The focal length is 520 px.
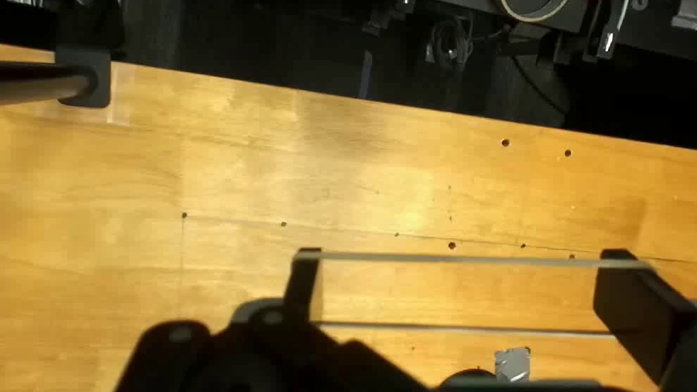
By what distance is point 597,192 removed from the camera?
2.023ft

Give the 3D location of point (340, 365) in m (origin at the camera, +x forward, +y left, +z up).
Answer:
(0.091, 0.001, -0.030)

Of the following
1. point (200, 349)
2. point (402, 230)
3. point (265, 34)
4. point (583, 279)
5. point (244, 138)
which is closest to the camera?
point (200, 349)

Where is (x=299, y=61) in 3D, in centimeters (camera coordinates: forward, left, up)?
(128.9, 12.2, 33.4)

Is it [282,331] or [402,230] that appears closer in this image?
[282,331]

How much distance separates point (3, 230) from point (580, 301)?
651 millimetres

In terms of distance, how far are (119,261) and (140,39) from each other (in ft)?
2.773

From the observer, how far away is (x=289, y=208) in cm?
55.8

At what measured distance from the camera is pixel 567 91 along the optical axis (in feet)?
4.589

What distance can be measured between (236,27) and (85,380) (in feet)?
2.979

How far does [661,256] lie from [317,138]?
46.6 centimetres

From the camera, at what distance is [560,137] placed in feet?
1.944

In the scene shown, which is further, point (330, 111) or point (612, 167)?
point (612, 167)

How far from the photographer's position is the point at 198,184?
53.6 cm

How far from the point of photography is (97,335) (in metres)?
0.557

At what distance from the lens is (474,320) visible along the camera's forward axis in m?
0.629

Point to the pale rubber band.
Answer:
(417, 258)

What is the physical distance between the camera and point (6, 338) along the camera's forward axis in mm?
542
